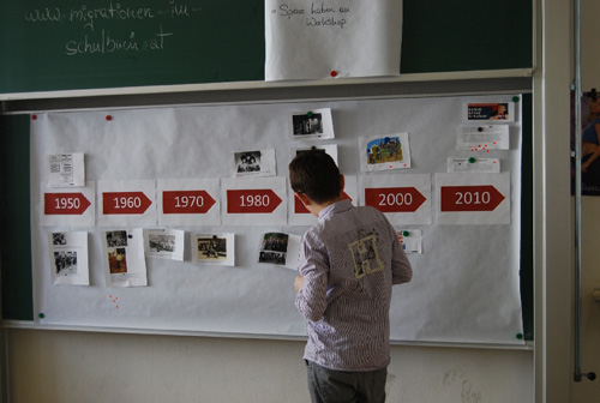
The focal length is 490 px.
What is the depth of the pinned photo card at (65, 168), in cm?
229.1
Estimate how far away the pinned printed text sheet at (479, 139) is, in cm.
197.3
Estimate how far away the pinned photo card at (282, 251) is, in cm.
212.5
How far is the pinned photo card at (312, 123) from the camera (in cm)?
208.4
